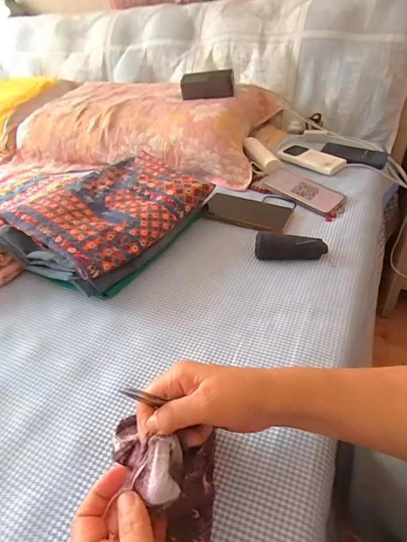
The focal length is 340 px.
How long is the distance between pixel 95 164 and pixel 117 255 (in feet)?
1.552

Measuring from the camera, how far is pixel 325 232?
0.625 meters

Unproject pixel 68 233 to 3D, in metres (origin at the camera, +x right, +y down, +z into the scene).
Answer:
(-0.197, -0.054, 0.500)

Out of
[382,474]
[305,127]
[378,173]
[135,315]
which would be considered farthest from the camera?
[305,127]

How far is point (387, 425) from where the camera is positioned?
0.941ft

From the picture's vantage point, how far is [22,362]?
0.529 m

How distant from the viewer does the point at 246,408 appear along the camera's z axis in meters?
0.276

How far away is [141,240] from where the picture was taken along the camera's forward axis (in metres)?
0.525

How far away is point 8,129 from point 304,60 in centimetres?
81.9

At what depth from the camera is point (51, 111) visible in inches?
36.07

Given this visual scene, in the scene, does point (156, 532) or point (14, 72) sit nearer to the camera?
point (156, 532)

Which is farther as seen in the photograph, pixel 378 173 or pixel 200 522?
pixel 378 173

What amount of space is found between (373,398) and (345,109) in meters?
0.839

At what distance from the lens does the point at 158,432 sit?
27.2cm

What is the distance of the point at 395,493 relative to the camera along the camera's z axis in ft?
1.125

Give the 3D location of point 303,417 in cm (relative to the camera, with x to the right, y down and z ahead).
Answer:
(8.5, 12.4, 28.9)

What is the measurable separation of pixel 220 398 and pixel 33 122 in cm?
94.7

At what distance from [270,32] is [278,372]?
3.191 feet

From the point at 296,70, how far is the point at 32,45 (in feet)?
3.036

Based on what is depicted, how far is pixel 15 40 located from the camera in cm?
124.6

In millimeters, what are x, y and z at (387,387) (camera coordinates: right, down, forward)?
(155, 99, 290)

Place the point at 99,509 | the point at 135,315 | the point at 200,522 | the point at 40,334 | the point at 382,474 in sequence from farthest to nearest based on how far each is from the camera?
the point at 135,315, the point at 40,334, the point at 382,474, the point at 200,522, the point at 99,509

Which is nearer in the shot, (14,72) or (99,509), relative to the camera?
(99,509)
